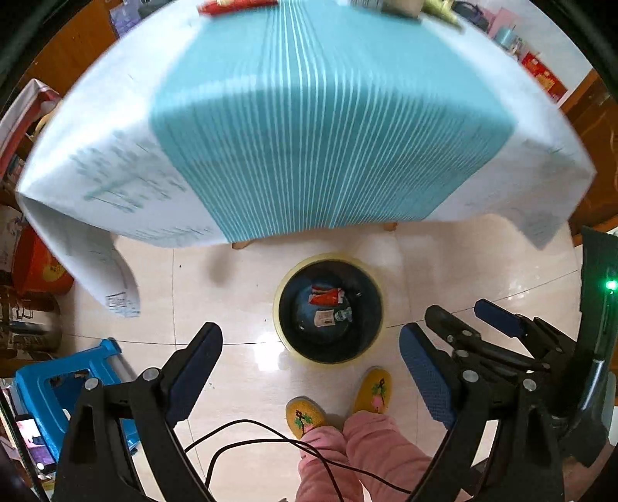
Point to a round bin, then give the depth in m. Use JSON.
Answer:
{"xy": [286, 331], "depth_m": 0.484}

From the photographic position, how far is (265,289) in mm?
714

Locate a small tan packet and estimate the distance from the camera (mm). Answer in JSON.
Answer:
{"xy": [324, 318], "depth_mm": 683}

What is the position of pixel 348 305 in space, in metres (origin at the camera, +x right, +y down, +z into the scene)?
(0.121, 0.130, 0.692)

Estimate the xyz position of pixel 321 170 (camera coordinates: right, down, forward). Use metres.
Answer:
(0.009, -0.062, 0.154)

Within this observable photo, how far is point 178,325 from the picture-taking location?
0.674m

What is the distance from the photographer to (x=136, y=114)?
3.21 inches

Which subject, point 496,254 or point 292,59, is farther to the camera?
point 496,254

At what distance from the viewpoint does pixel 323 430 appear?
20.45 inches

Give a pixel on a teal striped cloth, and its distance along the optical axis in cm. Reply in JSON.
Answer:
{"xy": [309, 135], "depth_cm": 12.0}

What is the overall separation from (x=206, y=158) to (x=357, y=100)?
3.62 inches

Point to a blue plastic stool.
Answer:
(58, 390)

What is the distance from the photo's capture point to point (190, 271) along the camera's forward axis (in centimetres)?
71.5

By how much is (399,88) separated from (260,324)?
0.687 metres

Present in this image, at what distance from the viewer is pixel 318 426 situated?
1.834 feet

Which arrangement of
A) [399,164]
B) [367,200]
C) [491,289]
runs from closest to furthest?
[399,164], [367,200], [491,289]

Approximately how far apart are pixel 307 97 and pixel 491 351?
159mm

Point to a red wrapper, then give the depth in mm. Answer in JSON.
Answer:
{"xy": [326, 296], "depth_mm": 697}

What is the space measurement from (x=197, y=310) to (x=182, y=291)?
0.271ft

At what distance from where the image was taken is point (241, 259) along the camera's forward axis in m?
0.732

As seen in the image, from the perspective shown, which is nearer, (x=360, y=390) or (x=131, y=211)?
(x=131, y=211)

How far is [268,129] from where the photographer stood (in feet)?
0.369
